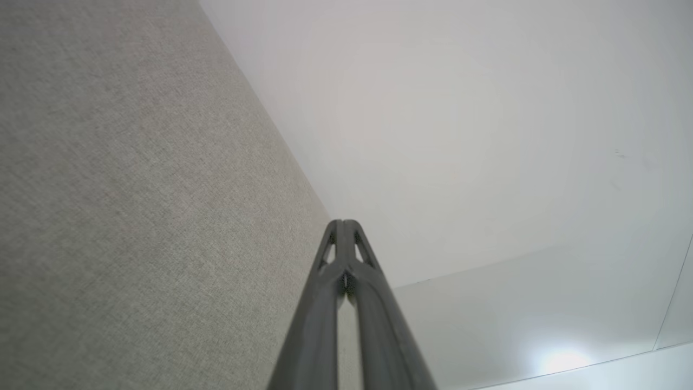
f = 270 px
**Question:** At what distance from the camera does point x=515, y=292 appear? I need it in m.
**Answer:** 0.869 metres

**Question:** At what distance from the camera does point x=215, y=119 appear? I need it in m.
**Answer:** 0.274 metres

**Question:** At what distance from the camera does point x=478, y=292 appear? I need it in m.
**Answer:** 0.872 metres

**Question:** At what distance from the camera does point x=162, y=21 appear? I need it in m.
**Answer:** 0.258 metres

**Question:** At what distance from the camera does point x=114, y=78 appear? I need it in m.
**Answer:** 0.185 metres

